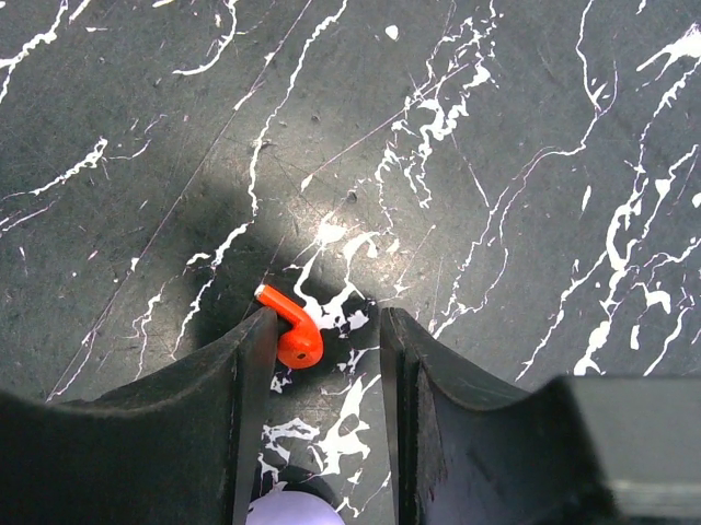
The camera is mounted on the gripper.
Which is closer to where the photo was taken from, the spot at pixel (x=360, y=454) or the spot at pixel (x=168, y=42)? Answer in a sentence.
Comparing how far the spot at pixel (x=360, y=454) and the spot at pixel (x=168, y=42) are from the camera, the nearer is the spot at pixel (x=168, y=42).
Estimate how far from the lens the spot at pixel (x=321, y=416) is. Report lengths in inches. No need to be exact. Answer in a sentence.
The depth of the spot at pixel (x=321, y=416) is 6 in.
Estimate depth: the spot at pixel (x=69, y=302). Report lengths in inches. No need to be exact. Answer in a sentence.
The picture puts the spot at pixel (x=69, y=302) at a depth of 5 in.
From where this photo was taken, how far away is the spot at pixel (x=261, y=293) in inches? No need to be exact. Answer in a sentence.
The scene depth at the spot at pixel (x=261, y=293) is 6 in.
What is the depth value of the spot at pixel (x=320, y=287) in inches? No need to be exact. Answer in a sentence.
Relative to the camera, the spot at pixel (x=320, y=287) sits at a depth of 6 in.
